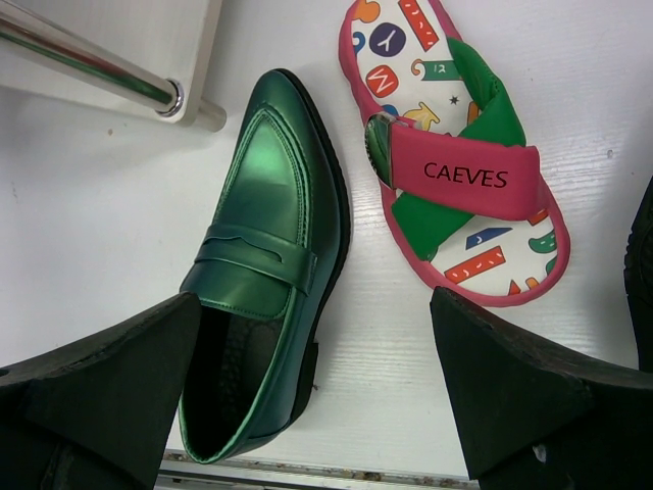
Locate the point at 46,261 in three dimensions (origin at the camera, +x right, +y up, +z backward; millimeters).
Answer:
(-325, -16, -460)

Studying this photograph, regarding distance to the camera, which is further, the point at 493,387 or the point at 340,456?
the point at 340,456

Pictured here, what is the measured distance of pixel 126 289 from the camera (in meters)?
0.423

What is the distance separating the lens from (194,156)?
39.1 centimetres

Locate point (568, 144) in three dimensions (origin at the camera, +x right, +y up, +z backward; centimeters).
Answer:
(17.4, 7.5, -28.8)

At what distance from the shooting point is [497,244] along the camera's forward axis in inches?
10.75

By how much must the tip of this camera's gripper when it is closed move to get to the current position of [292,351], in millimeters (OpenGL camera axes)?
(-21, -57, -146)

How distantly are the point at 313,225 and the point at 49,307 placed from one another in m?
0.357

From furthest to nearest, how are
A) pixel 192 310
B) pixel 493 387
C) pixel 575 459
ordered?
1. pixel 192 310
2. pixel 493 387
3. pixel 575 459

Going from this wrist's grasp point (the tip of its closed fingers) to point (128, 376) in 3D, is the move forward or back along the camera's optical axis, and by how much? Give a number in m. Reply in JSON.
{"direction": "back", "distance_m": 0.053}

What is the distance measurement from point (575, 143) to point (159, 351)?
11.94 inches

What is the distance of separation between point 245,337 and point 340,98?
0.216 metres

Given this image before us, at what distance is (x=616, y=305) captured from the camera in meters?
0.281

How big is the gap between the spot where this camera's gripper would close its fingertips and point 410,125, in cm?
13.9

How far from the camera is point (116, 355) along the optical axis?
9.1 cm

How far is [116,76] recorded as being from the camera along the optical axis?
26.2 cm

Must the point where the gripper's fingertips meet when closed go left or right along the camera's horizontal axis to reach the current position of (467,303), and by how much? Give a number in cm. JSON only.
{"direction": "right", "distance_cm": 4.8}

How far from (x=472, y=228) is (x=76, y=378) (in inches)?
10.00

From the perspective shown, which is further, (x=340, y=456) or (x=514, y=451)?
(x=340, y=456)

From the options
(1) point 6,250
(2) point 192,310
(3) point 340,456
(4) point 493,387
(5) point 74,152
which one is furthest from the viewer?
(1) point 6,250

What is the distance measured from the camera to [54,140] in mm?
451

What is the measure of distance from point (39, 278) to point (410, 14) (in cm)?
47.8

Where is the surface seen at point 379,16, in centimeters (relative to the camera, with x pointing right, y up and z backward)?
(3.7, 16.7, -29.0)

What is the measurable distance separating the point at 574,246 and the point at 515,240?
56 mm

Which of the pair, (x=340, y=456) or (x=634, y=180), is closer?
(x=634, y=180)

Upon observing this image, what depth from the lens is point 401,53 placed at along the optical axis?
11.26 inches

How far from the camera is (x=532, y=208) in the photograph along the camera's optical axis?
233 mm
